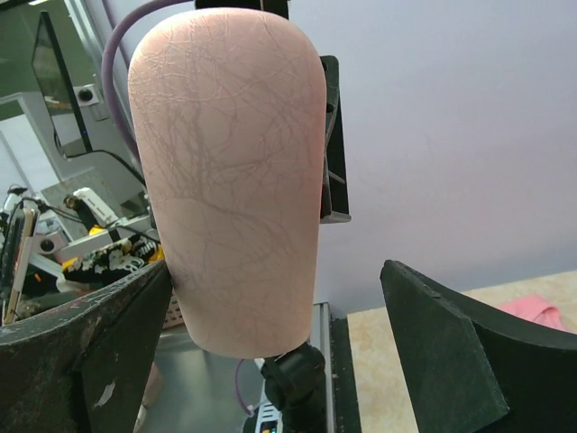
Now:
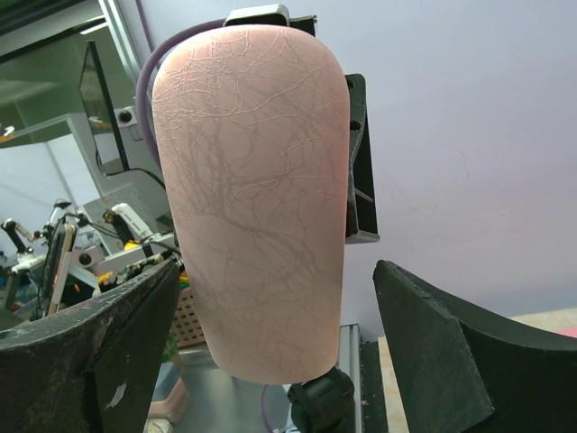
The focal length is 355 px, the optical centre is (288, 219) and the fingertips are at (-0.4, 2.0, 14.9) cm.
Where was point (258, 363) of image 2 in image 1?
[235, 339]
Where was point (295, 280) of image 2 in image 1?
[271, 260]
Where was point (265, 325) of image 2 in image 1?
[242, 303]
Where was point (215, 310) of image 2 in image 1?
[193, 290]
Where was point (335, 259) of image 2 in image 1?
[311, 240]
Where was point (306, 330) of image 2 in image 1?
[282, 307]
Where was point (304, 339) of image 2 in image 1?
[279, 316]
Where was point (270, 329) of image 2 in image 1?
[246, 307]
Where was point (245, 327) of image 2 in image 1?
[223, 306]
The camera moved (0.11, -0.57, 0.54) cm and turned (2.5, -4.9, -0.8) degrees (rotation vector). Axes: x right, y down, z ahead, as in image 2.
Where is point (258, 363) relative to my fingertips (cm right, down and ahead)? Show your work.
Same point in image 1: (235, 339)
Lens distortion: small
Corrected for the turn = (235, 339) rotated by (-2.5, 4.9, 0.8) degrees = (263, 355)
Disparity in y = 355 - 363 = -8 px, too small to triangulate
Depth ≈ 14.1 cm
Right of the camera = (x - centre x) * depth / focal length = (258 - 288) * 14.1 / 355 = -1.2 cm
Down from the camera = (y - centre y) * depth / focal length = (363 - 219) * 14.1 / 355 = 5.7 cm
Offset = (right, down, depth) - fingertips = (-1.2, 5.7, 14.1) - (-0.4, 2.0, 14.9) = (-0.8, 3.7, -0.8) cm
Is that point where the fingertips would close? no
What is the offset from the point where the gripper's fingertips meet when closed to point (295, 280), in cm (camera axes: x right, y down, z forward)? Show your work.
Same point in image 1: (271, 260)
Lens distortion: small
Corrected for the turn = (271, 260) rotated by (-2.5, 4.9, 0.8) degrees = (301, 276)
Disparity in x = 301 - 295 = 6 px, too small to triangulate
Depth ≈ 12.6 cm
Right of the camera = (x - centre x) * depth / focal length = (295 - 288) * 12.6 / 355 = 0.2 cm
Down from the camera = (y - centre y) * depth / focal length = (280 - 219) * 12.6 / 355 = 2.2 cm
Offset = (right, down, depth) - fingertips = (0.2, 2.2, 12.6) - (-0.4, 2.0, 14.9) = (0.6, 0.2, -2.3) cm
Is that point where the fingertips would close? maybe
